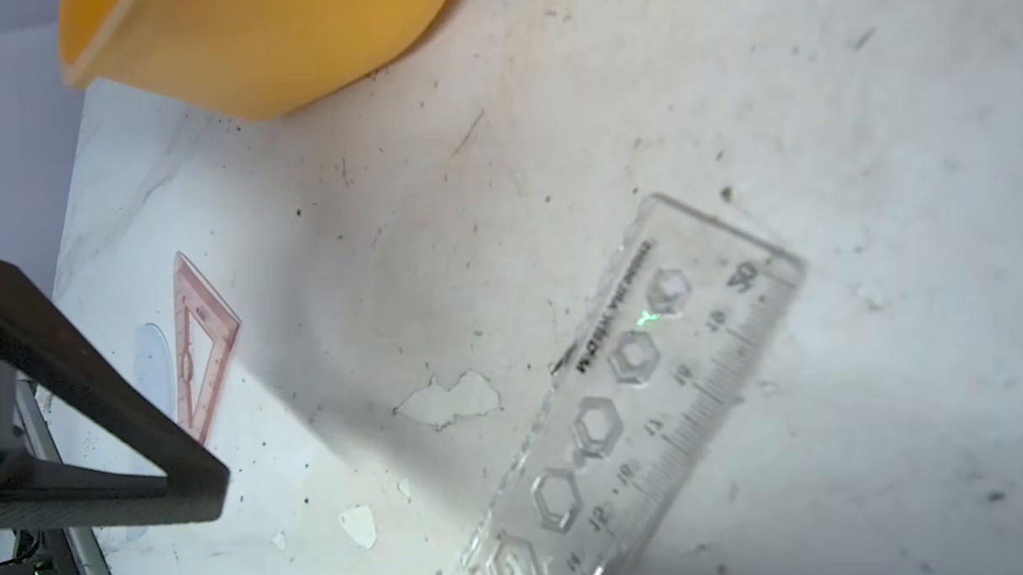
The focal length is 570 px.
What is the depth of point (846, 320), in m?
0.085
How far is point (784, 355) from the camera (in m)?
0.091
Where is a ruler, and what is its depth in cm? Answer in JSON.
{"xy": [696, 291], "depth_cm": 10.1}
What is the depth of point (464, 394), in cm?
13.9
